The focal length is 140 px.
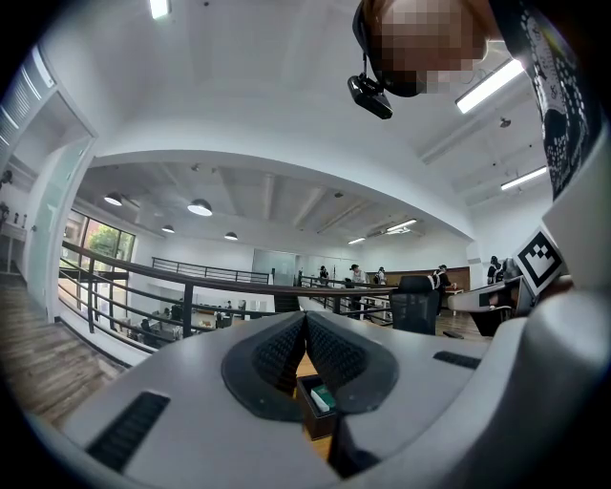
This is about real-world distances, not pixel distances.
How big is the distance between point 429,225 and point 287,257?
604.9 centimetres

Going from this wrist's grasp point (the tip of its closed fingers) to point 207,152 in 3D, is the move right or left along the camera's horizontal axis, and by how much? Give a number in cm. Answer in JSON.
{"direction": "left", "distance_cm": 93.2}

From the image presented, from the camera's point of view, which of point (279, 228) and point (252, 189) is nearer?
point (252, 189)

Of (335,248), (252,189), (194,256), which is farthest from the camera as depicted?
(335,248)

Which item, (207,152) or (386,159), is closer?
(207,152)

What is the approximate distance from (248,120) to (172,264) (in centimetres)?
682.6

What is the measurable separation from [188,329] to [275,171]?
1.645 metres

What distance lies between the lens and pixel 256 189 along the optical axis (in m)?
4.297

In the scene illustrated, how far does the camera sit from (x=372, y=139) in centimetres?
184.3

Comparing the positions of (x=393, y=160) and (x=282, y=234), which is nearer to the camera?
(x=393, y=160)

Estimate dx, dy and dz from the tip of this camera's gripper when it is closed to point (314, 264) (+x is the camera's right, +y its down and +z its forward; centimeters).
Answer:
(47.9, 90.5, 643.1)

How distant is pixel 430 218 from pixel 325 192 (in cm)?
283.4

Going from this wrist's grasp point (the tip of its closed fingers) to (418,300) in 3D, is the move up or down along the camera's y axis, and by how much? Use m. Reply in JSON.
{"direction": "down", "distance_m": 0.488}

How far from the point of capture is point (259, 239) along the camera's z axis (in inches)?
241.41

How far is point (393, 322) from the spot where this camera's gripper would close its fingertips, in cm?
147.1

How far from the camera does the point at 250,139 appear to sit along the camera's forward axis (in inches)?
48.72

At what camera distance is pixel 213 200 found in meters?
4.645

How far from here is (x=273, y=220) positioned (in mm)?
6255

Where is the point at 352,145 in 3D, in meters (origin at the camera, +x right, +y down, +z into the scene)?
(0.652, -1.306, 1.656)

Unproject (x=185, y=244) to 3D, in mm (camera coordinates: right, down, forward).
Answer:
(-5120, 75, 5223)

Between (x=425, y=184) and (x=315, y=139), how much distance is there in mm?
2184

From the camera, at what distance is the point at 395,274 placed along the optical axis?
5.131 m

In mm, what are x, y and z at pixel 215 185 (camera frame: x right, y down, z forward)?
(-2746, -1786, 3887)

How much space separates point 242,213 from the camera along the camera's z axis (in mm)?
5727

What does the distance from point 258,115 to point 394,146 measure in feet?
7.420

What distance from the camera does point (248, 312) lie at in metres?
1.065

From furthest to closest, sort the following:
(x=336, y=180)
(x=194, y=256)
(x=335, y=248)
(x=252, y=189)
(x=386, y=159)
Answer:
(x=335, y=248) > (x=194, y=256) > (x=252, y=189) > (x=386, y=159) > (x=336, y=180)
